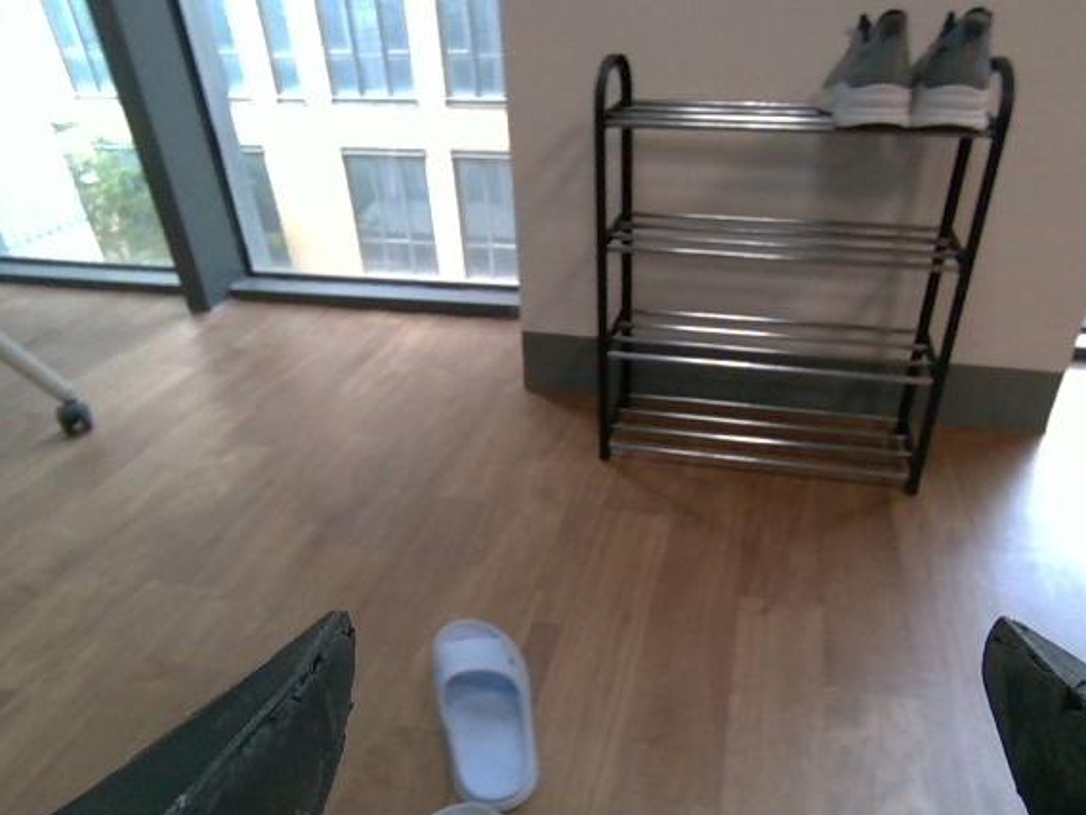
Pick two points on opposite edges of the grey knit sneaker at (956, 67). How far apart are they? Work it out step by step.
Actual size ~ 7.9 cm
Endpoints: (914, 66), (990, 69)
Size in the image = sqrt((990 - 914)**2 + (69 - 66)**2) = 76 px
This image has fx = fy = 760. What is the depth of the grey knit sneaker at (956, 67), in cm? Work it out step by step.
Depth = focal length * actual size / size in the image = 760 * 7.9 / 76 = 79.0 cm
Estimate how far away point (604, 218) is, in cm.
99.8
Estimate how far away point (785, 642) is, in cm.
80.9
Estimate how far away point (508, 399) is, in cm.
127.1
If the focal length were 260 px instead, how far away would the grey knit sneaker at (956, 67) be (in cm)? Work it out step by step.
Depth = focal length * actual size / size in the image = 260 * 7.9 / 76 = 27.0 cm
